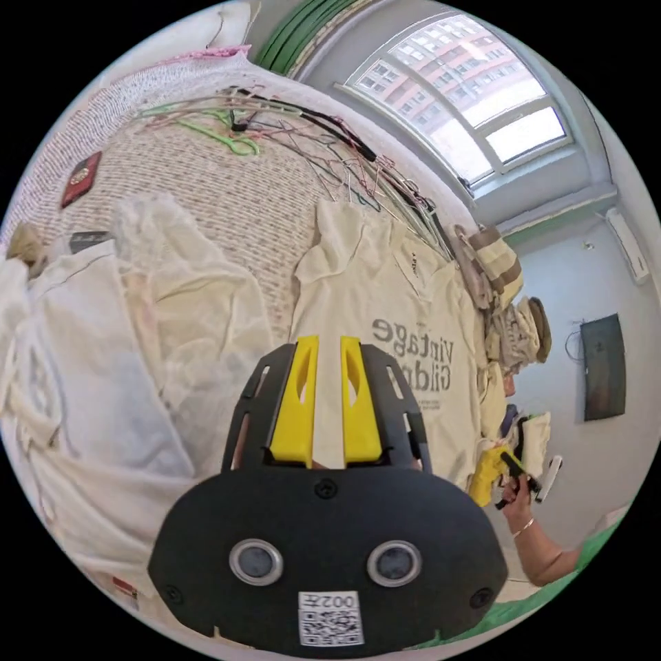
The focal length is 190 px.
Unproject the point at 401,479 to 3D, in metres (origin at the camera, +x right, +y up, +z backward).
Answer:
(0.020, -0.043, -0.047)

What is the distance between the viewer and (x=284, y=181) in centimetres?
32.4

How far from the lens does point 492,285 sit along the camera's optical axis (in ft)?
2.039

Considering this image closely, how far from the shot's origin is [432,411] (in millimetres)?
422

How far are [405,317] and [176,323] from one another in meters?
0.424

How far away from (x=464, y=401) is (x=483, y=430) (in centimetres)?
23.2

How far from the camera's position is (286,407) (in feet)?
0.251

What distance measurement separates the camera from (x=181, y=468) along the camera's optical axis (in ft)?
0.415

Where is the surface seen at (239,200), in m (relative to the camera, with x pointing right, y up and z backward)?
(-0.167, 0.242, -0.271)

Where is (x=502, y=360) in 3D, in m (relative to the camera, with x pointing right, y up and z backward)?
(0.789, -0.110, -0.704)

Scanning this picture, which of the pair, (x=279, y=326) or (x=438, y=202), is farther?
(x=438, y=202)

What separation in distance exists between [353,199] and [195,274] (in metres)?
0.427

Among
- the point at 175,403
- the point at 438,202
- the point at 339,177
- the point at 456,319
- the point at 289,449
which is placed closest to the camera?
the point at 289,449

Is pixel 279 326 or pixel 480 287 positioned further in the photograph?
pixel 480 287

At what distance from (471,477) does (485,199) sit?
2.754 meters

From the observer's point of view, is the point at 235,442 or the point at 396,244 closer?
the point at 235,442

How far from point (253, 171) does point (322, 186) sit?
163mm

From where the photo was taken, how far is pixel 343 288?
0.358 meters

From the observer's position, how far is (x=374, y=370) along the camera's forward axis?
9.5 cm

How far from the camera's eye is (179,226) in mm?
186

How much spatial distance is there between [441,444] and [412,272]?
18.54 inches

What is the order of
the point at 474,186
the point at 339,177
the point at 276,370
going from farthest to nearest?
the point at 474,186 > the point at 339,177 > the point at 276,370

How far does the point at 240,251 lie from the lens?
0.263 meters
